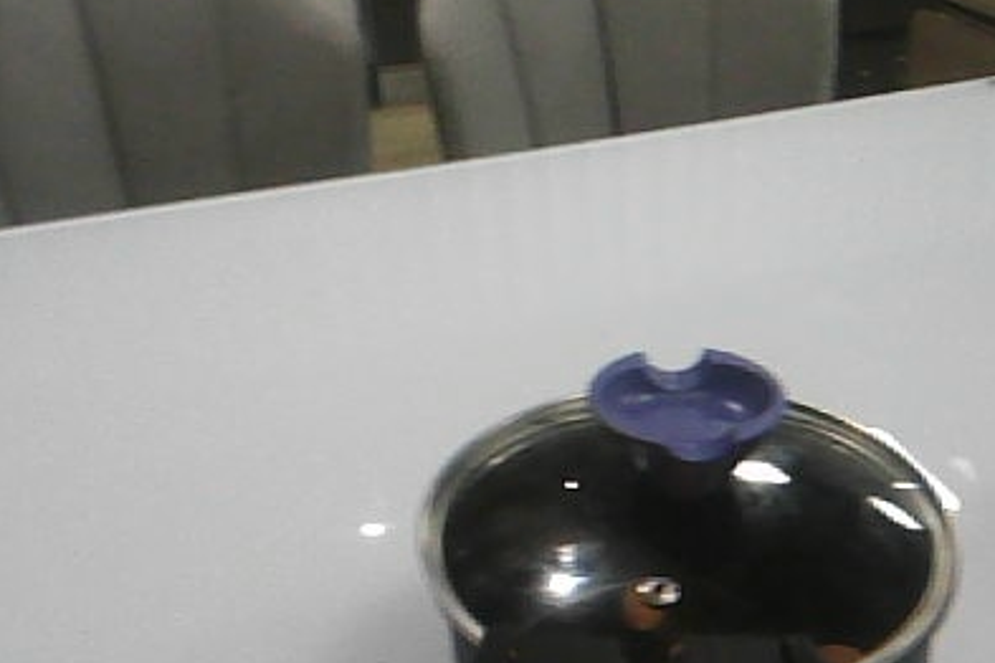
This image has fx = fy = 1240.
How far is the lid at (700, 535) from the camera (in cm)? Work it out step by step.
Physical size ~ 16.8 cm
Opposite edges: (431, 500), (953, 568)
Size in the image = sqrt((953 - 431)**2 + (568 - 500)**2) = 526 px
Distance from the camera = focal length * physical size / size in the image = 1240 * 16.8 / 526 = 39.6 cm
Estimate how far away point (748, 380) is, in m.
0.39
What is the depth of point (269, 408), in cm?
62.8
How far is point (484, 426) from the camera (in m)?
0.61
